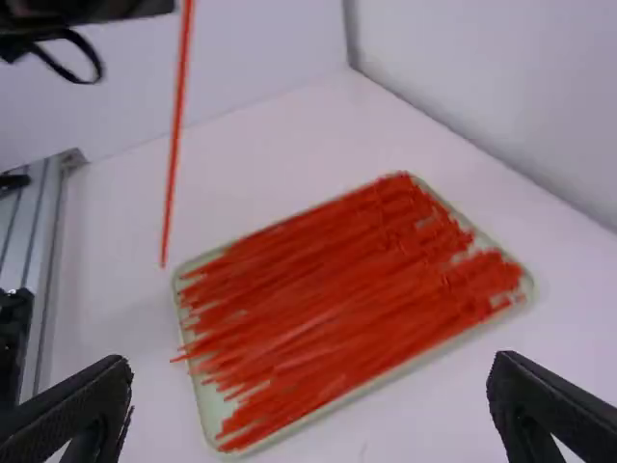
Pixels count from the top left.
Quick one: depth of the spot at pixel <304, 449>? 33.5 cm
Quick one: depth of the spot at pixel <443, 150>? 60.3 cm
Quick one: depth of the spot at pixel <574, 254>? 43.0 cm
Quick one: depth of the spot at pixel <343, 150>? 64.6 cm
